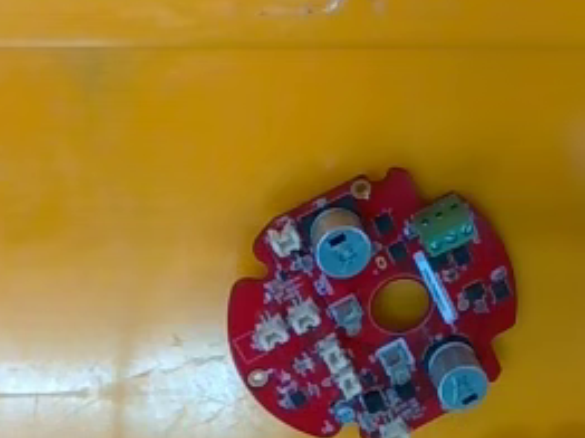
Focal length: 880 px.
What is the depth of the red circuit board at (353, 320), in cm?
27.6
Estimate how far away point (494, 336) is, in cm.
28.9
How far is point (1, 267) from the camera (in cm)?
27.0
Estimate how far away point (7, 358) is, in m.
0.282
